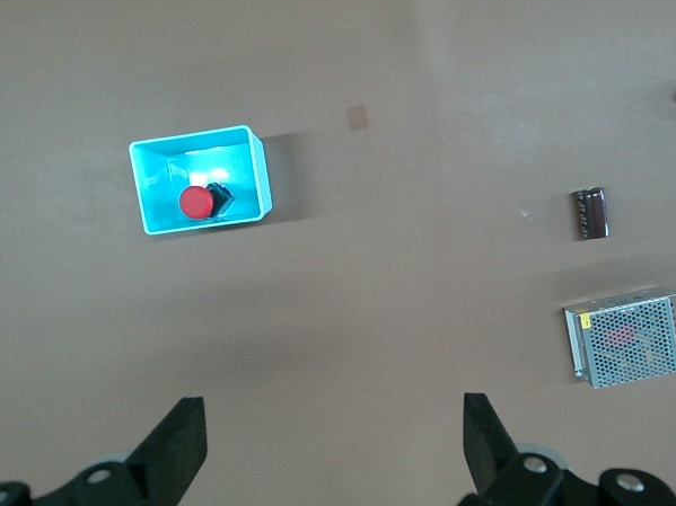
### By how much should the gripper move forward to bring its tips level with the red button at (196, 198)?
Roughly 33.9 centimetres ahead of the tips.

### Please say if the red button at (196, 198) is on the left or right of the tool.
Left, I think.

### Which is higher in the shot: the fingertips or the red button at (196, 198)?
In the shot, the red button at (196, 198) appears higher than the fingertips.

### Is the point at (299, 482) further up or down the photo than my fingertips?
The point at (299, 482) is further down in the photo.

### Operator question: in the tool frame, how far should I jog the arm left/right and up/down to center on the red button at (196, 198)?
Go 18.1 centimetres to the left and 8.0 centimetres up.

